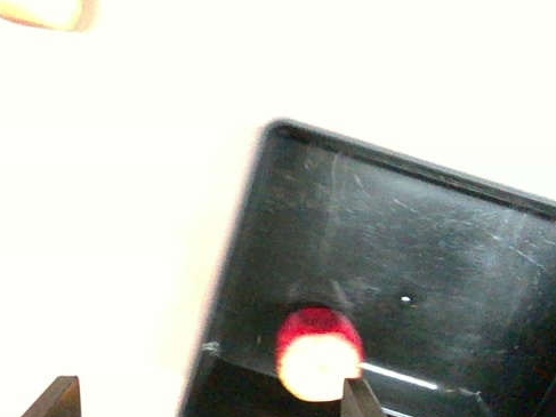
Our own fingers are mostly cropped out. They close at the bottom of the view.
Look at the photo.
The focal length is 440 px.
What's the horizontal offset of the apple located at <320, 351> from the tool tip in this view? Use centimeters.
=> 7.2 cm right
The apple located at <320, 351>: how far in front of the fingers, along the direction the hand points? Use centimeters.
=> 17.0 cm
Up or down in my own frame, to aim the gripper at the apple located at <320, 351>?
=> down
